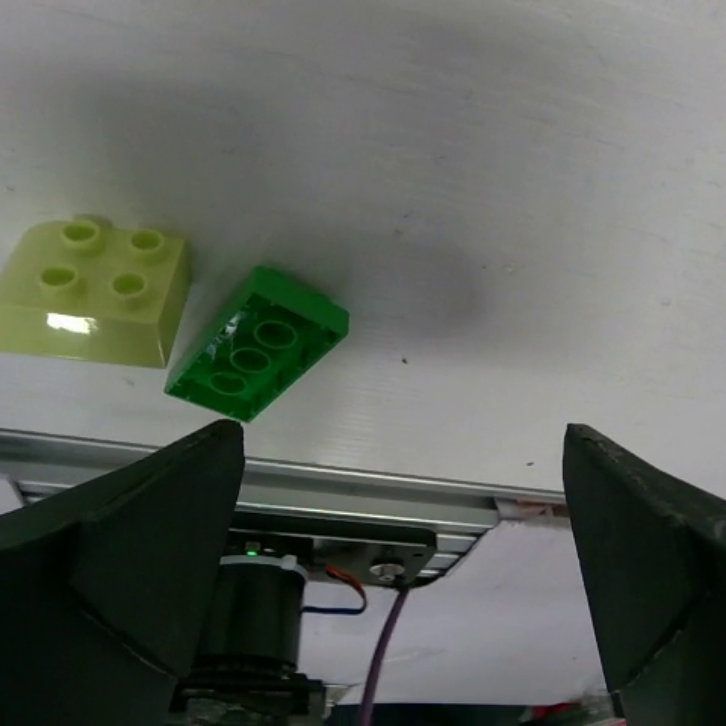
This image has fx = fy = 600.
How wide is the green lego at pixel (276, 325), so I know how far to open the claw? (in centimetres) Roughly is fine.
I'd say 3 cm.

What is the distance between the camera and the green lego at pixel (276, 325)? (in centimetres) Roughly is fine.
Roughly 18 cm from the viewpoint.

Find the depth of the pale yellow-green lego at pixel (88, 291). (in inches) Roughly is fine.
About 6 in from the camera.

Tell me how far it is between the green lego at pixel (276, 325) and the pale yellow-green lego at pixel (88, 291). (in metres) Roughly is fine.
Best guess: 0.05 m.

